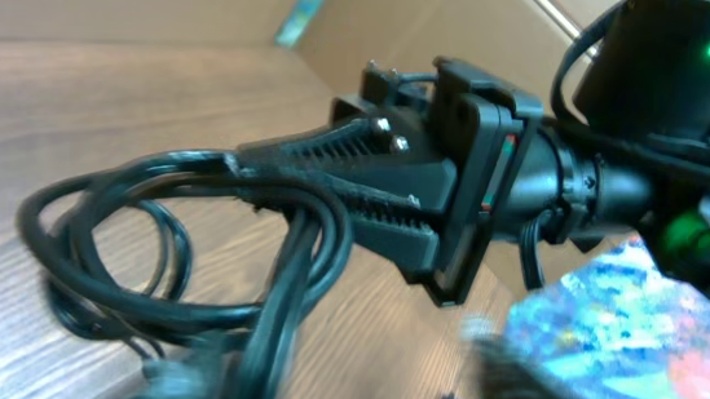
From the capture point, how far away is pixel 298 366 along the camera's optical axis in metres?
0.505

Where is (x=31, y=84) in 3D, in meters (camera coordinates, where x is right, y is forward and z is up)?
(-0.399, 0.518, 0.142)

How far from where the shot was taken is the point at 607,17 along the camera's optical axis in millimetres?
193

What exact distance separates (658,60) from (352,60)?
85.2 centimetres

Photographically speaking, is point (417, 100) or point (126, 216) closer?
point (417, 100)

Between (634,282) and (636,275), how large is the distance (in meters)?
0.015

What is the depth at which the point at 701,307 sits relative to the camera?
0.787 m

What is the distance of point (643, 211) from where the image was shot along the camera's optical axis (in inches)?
7.82

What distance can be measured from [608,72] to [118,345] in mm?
446

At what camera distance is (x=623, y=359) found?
2.908 ft

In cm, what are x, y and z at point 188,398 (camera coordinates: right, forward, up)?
(-2.5, 6.3, -3.0)

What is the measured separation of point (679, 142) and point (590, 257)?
2.533 ft

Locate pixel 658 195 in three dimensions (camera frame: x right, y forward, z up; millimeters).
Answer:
(146, 198, 2)

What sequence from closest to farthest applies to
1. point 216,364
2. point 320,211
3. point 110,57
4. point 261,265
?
point 216,364 < point 320,211 < point 261,265 < point 110,57

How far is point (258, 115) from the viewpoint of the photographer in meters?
0.772

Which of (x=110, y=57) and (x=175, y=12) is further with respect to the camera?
(x=175, y=12)

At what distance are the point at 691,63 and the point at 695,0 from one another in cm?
2.3

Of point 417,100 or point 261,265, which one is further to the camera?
point 261,265

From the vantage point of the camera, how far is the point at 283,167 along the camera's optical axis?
0.482 ft

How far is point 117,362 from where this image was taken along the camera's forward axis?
39.1cm

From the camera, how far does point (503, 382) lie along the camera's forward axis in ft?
0.224

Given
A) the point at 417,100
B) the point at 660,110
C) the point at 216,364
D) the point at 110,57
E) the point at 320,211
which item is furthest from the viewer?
the point at 110,57

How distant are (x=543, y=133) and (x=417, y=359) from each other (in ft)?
1.727
